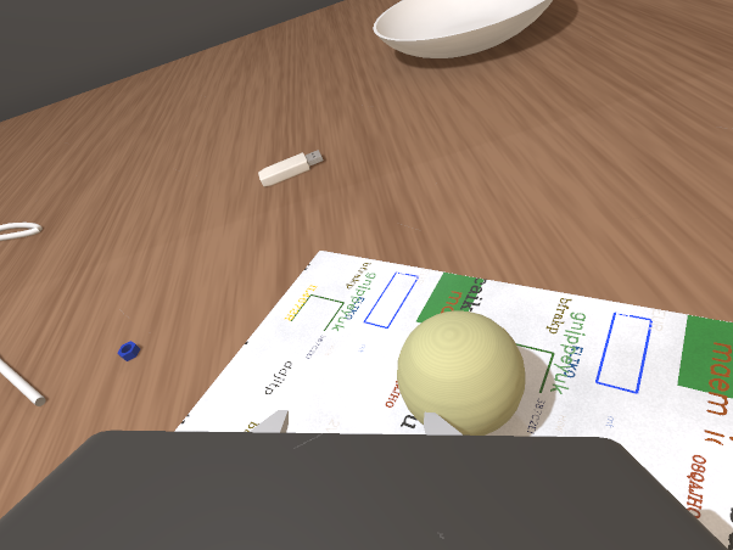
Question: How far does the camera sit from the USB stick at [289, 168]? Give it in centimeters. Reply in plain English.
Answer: Seen from the camera, the USB stick at [289, 168] lies at a depth of 36.5cm.

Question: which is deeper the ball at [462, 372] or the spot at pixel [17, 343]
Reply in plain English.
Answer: Checking the ball at [462, 372] against the spot at pixel [17, 343], the farther from the camera turns out to be the spot at pixel [17, 343].

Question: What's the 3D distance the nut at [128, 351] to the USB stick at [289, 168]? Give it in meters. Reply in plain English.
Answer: distance from the nut at [128, 351] to the USB stick at [289, 168] is roughly 0.175m

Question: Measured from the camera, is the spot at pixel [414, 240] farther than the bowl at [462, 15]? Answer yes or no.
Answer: no

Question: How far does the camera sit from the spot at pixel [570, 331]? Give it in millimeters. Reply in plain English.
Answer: The camera is separated from the spot at pixel [570, 331] by 189mm.

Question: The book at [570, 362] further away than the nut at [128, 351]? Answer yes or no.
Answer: no

